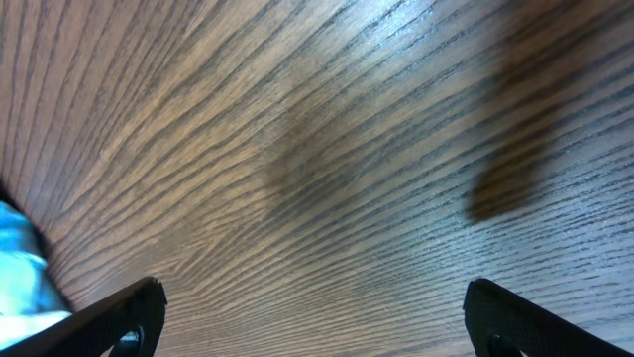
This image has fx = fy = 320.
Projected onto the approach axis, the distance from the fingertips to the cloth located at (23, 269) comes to 126 millimetres.
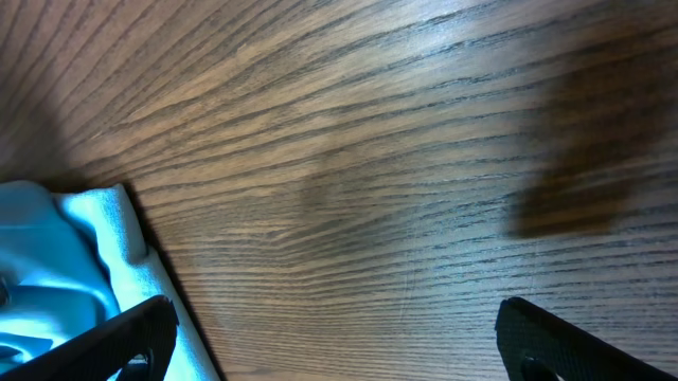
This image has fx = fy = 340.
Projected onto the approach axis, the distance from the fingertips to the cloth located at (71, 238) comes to 95 millimetres.
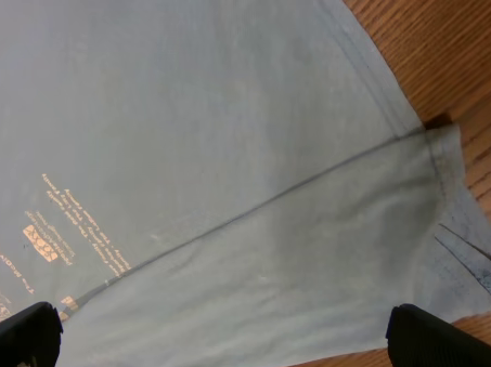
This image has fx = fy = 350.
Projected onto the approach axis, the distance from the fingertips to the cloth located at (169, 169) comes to 173 millimetres.
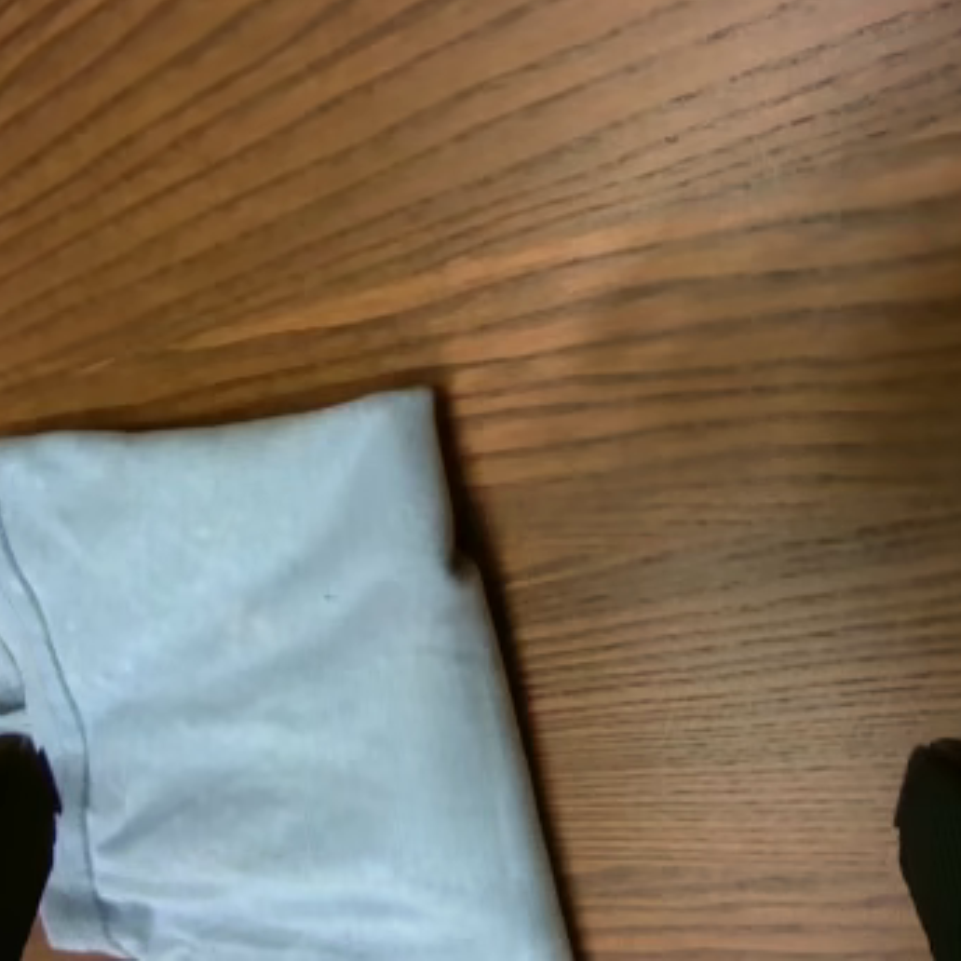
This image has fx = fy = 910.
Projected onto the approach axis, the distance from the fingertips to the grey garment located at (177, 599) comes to 137 millimetres.
